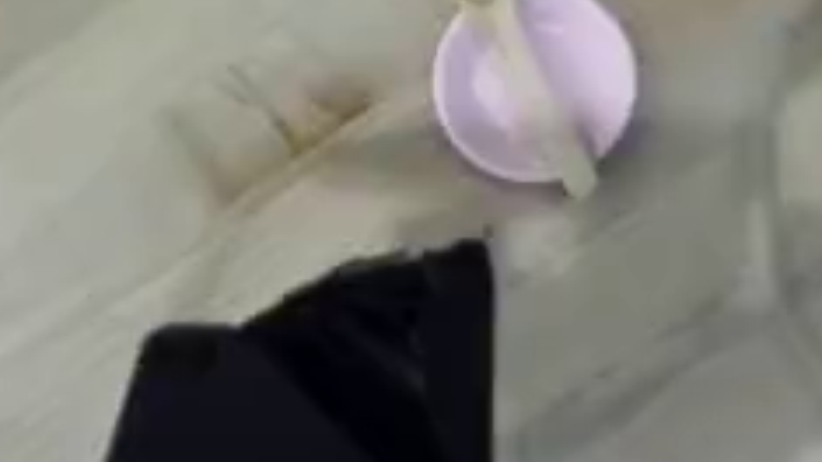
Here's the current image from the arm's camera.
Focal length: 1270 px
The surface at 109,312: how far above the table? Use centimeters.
about 0.0 cm
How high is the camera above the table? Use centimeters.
about 50.2 cm
